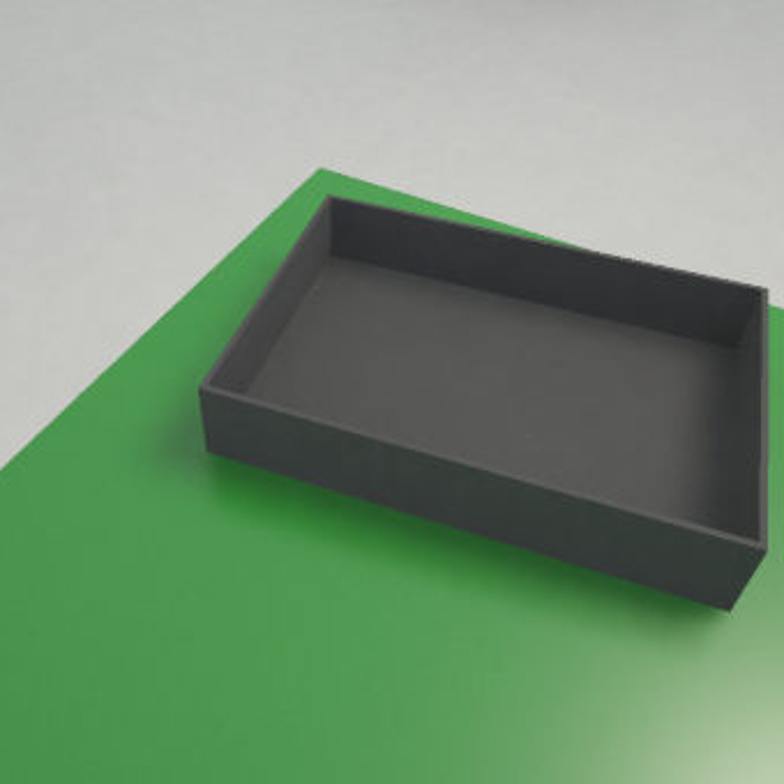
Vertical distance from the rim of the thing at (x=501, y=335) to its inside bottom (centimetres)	5 cm
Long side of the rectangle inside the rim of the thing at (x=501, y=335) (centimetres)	27 cm
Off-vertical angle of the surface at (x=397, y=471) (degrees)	0 degrees
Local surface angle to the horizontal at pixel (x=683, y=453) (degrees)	0 degrees
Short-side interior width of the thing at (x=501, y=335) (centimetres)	19 cm
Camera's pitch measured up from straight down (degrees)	44 degrees
